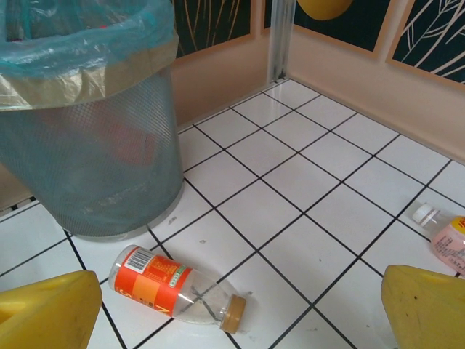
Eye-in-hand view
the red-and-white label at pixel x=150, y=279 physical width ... 0.07 meters.
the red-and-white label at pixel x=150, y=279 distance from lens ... 0.32 meters.
